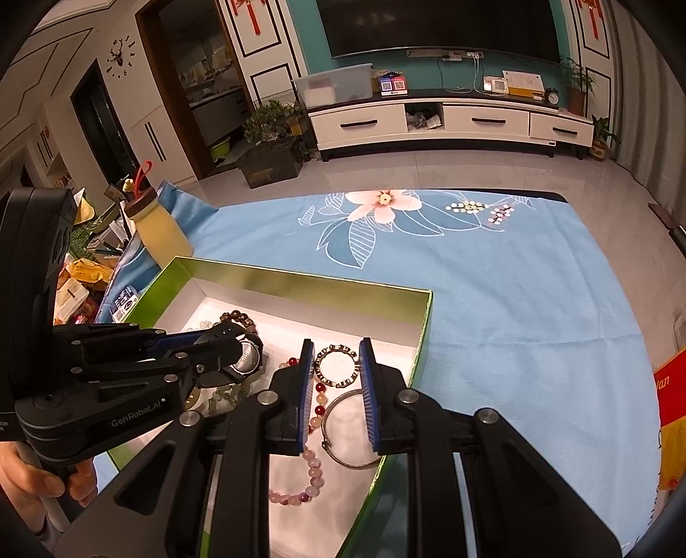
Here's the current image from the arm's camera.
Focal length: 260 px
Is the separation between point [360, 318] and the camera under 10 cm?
no
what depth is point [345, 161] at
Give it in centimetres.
about 163.9 cm
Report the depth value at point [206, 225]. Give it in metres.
about 0.458 m
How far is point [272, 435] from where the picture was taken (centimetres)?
about 6.5 cm
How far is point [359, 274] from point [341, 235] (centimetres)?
about 7.5 cm
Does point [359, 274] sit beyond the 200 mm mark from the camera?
yes
